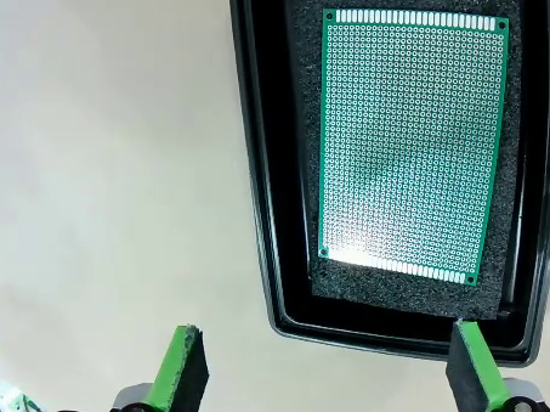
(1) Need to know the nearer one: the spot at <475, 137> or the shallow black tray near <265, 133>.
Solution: the spot at <475, 137>
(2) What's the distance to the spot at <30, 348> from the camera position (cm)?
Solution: around 46.5 cm
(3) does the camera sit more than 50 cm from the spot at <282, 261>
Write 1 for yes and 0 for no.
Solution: 0
